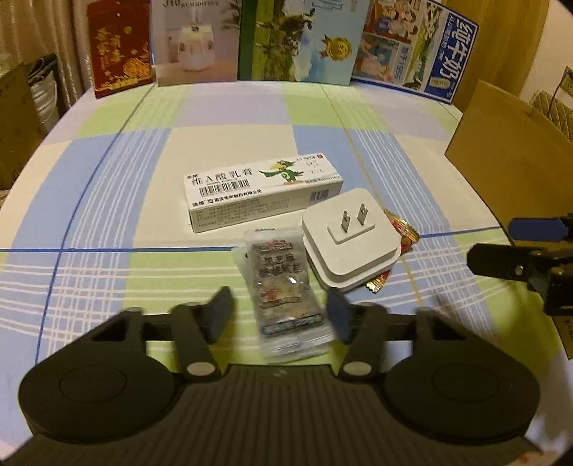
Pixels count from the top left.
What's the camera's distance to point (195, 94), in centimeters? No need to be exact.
Close to 35 cm.
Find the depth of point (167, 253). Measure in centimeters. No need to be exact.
The depth is 18 cm.
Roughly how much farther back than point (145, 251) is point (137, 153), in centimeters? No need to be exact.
7 cm.
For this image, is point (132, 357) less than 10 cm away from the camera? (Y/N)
Y.
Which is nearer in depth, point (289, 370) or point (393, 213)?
That's point (289, 370).
